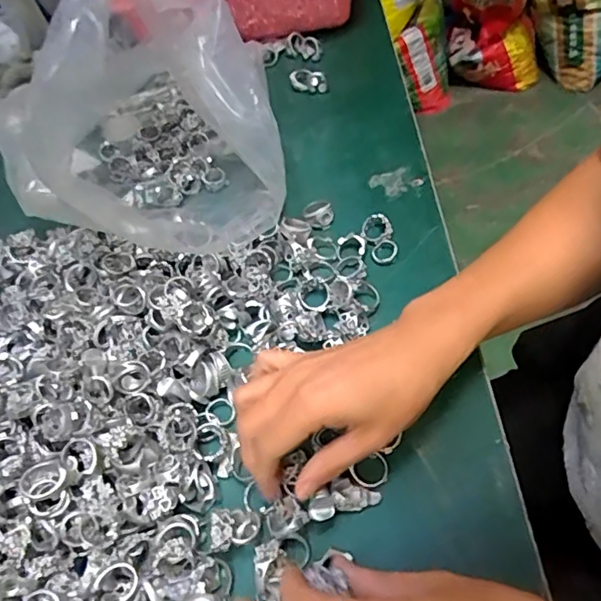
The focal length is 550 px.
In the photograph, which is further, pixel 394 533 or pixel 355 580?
pixel 394 533

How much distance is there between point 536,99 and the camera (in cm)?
167.1

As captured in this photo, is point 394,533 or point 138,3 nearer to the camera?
point 394,533

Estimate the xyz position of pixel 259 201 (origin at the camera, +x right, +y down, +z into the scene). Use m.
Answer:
(-0.034, -0.084, 0.478)

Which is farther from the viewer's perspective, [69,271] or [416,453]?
[69,271]

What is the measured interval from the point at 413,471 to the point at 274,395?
10.1 centimetres

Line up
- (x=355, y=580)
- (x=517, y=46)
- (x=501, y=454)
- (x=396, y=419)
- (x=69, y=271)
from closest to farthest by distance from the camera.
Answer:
1. (x=355, y=580)
2. (x=396, y=419)
3. (x=501, y=454)
4. (x=69, y=271)
5. (x=517, y=46)

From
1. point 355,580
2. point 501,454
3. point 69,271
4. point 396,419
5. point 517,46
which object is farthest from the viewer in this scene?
point 517,46

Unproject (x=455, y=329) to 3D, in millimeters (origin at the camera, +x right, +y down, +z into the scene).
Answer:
(86, 16, 296)

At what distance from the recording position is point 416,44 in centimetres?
162.5

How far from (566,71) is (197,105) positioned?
148.1 cm

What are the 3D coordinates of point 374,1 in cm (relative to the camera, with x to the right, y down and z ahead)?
(9.0, -35.8, 67.3)

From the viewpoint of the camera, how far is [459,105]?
1.692m

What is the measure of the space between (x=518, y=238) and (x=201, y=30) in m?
0.277

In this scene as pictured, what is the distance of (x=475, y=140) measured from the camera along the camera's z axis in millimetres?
1560

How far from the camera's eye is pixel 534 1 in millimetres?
1602

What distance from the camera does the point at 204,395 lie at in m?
0.374

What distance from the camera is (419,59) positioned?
1.637 metres

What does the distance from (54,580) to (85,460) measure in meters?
0.067

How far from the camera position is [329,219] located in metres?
0.461

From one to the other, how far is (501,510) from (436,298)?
127 millimetres

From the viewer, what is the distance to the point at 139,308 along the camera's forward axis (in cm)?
41.1

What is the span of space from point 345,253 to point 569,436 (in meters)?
0.216
